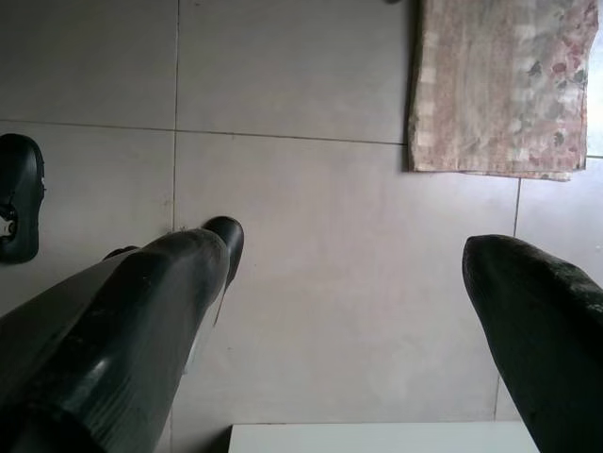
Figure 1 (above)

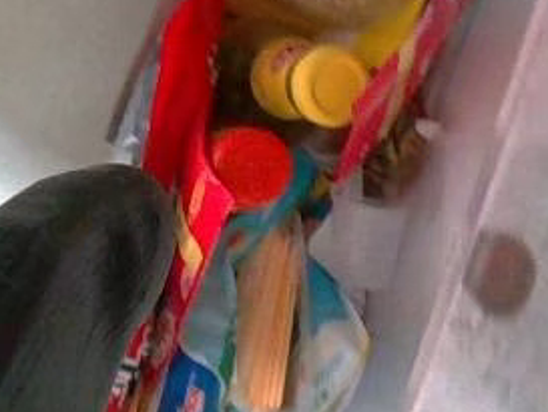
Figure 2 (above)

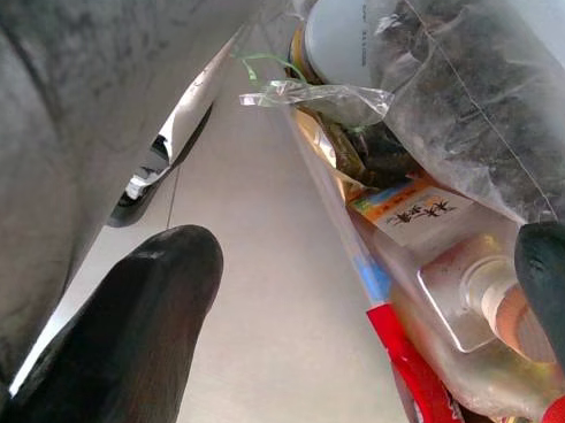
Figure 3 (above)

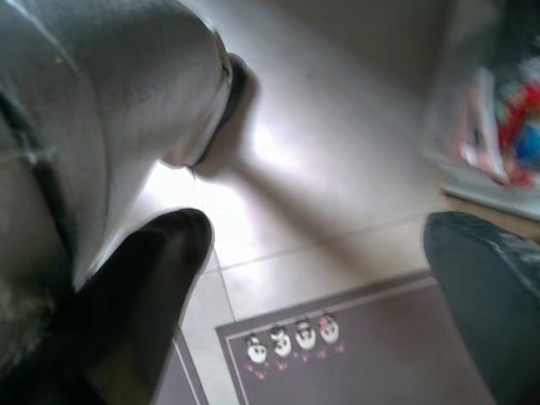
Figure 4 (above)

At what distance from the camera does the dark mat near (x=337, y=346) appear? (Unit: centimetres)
Its depth is about 63 cm.
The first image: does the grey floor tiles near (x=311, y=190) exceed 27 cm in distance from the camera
yes
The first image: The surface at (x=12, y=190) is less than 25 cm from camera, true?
no
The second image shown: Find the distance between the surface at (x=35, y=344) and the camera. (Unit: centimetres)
It's about 7 cm away.
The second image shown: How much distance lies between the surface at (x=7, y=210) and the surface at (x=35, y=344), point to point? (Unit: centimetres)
My estimate is 2 cm.
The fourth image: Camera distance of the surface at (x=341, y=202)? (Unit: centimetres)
It's 61 cm away.
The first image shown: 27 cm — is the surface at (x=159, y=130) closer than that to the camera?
no
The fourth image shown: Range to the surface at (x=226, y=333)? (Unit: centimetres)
Estimated at 64 cm.
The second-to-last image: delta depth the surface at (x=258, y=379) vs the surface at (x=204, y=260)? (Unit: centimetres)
by 52 cm
